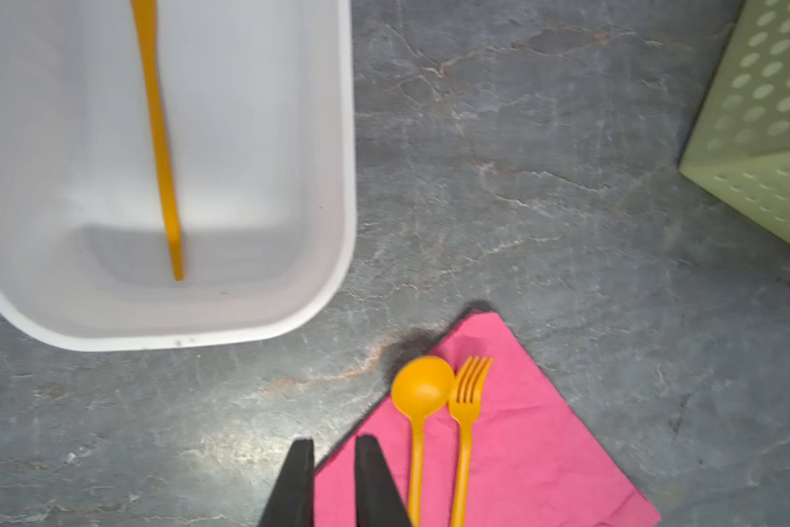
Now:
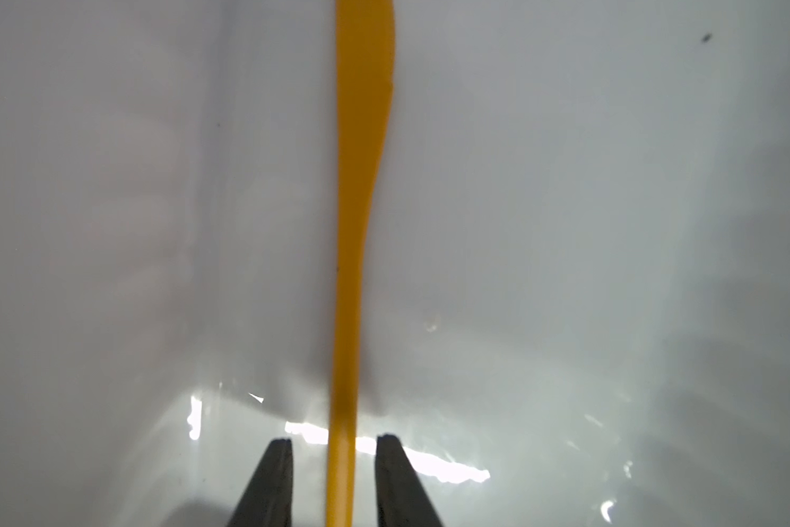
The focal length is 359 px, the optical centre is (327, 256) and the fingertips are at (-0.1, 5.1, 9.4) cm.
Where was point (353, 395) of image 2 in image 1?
[166, 153]
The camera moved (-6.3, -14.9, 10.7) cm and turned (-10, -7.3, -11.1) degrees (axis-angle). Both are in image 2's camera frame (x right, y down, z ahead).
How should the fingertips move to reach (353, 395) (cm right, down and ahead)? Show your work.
Match in image 1: (166, 153)
Lens distortion: small
With the camera's turn undone = (166, 153) rotated by (10, 7.3, 11.1) degrees = (238, 61)
Disparity in y = 61 - 395 = -334 px
Pixels from centre = 61 - 256 = -195 px
Depth = (focal length × move down - pixels from centre × move ahead) / disparity = (359 × (-14.9) - (-195) × 10.7) / (-334) = (-5349.1 - (-2086.5)) / (-334) = -3262.6 / (-334) = 9.8 cm
Right of the camera ≈ 0.7 cm
Down from the camera ≈ 3.5 cm
From the fingertips = (right, down, depth) - fingertips = (0.7, 3.5, 9.8) - (-0.1, 5.1, 9.4) = (0.8, -1.6, 0.4) cm
Between the fingers? maybe
